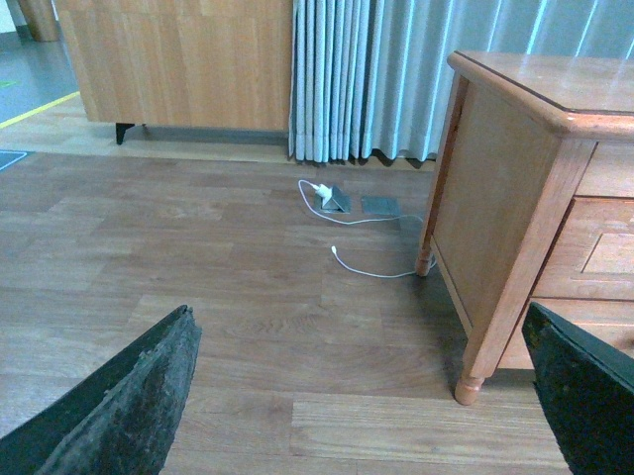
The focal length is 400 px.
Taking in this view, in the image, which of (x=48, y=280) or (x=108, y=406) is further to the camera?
(x=48, y=280)

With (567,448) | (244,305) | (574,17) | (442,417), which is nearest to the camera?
(567,448)

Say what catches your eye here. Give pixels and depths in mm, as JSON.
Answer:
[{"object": "cabinet", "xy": [515, 197], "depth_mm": 505}]

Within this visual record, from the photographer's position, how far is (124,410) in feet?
0.224

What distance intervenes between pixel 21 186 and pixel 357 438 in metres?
1.402

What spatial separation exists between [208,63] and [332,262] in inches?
38.10

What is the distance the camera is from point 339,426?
658 mm

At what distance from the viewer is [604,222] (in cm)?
46.3

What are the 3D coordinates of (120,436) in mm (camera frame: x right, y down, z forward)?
(-34, 33, 68)

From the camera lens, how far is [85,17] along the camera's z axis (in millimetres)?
1411

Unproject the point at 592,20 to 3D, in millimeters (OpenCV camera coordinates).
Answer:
(920, -744, 1307)

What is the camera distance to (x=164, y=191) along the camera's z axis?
4.437 feet

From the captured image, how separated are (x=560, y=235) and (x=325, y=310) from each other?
1.737 feet

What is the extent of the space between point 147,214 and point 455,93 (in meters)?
0.942

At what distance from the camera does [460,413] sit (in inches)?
26.82

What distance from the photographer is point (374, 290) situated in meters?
0.957

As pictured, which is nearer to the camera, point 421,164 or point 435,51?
point 435,51

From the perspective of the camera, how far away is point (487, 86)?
560 millimetres
